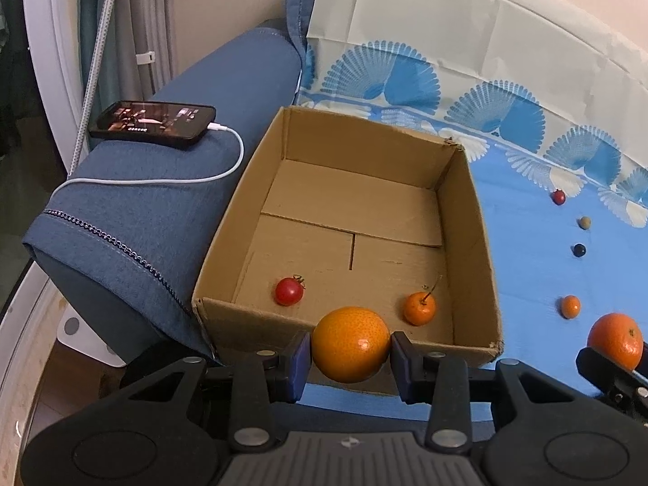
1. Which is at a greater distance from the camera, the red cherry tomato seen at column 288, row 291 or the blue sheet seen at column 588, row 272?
Farther: the blue sheet
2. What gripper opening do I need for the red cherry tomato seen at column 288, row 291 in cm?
3.3 centimetres wide.
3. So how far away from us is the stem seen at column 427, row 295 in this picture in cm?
37.0 centimetres, roughly.
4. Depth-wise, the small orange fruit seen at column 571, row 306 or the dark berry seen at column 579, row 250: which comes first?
The small orange fruit, I think.
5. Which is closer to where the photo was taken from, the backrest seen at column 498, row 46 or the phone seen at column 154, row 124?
The phone is closest.
